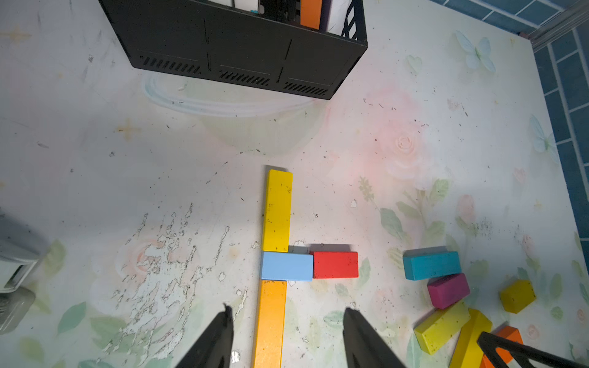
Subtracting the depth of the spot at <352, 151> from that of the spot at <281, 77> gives -4.2 cm.
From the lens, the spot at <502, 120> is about 42.0 cm away.
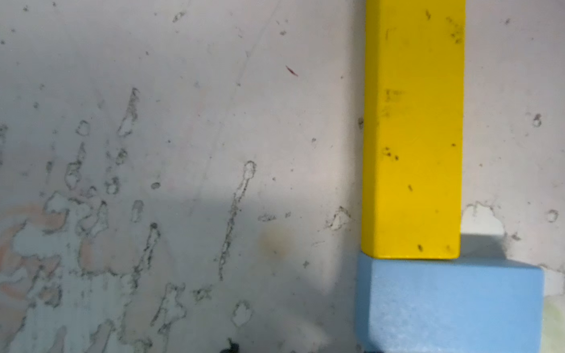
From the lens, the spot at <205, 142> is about 9.8 cm away.
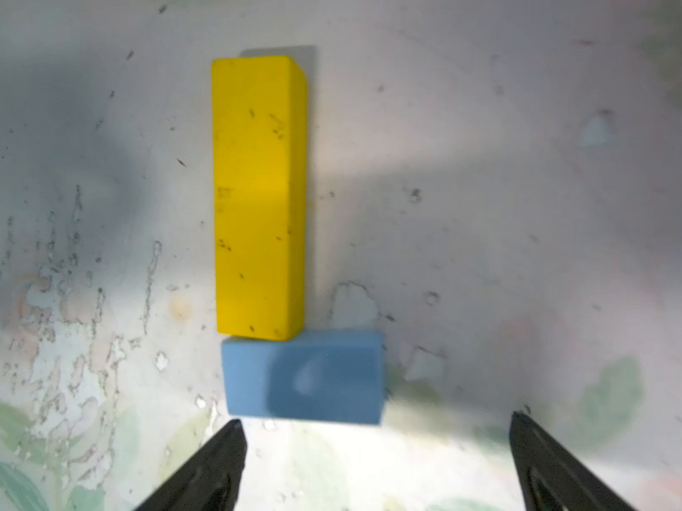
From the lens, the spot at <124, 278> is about 14.2 cm away.
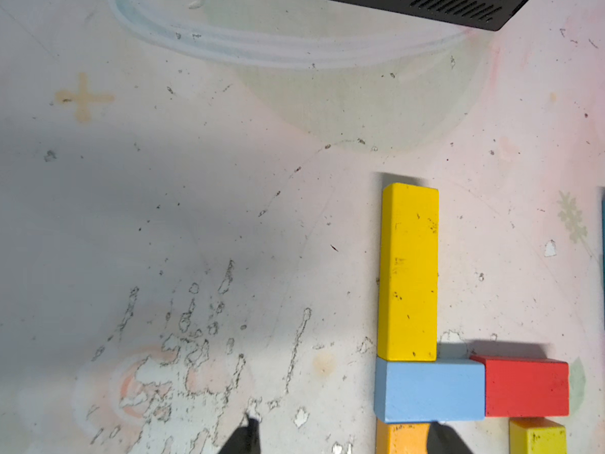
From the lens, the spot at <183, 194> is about 18.1 cm away.
